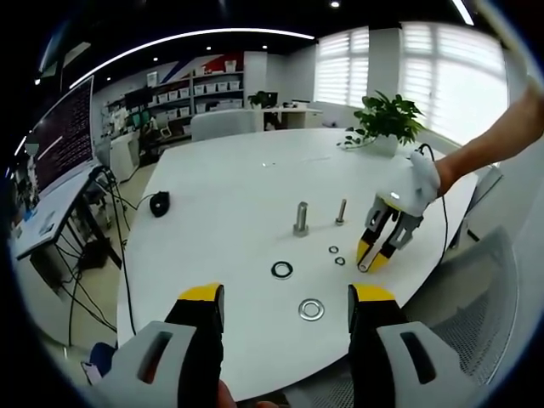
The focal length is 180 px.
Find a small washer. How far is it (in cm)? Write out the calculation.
Position in the image: (286, 263)
Opposite edges: (271, 270), (292, 270)
Apparent size = 292 - 271 = 21 px
Physical size ≈ 3.5 cm
Distance from the camera = focal length × physical size / apparent size = 180 × 3.5 / 21 = 30.0 cm
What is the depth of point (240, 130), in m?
1.080
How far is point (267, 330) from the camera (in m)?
0.201
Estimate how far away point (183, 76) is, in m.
3.209
